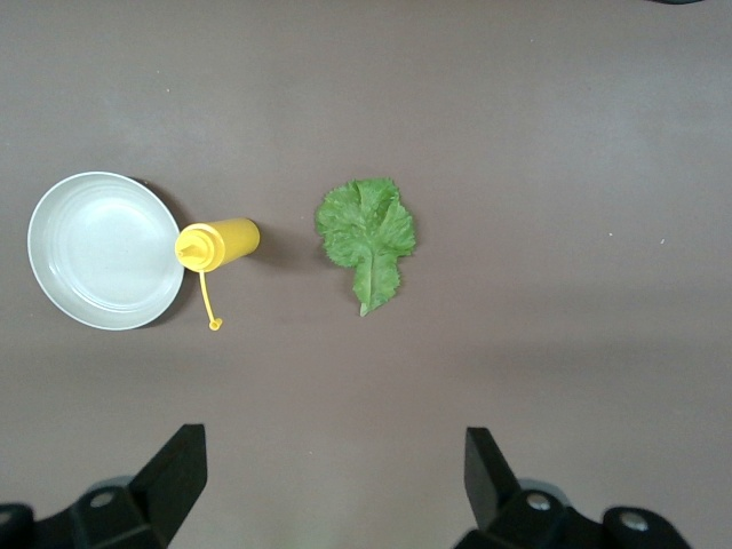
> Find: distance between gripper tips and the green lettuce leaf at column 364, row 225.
Around 39.4cm to the green lettuce leaf at column 364, row 225.
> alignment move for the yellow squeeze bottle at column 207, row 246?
Needs 13.8cm left and 5.8cm up to point at the yellow squeeze bottle at column 207, row 246.
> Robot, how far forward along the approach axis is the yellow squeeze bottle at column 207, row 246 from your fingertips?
Around 26.1cm to go.
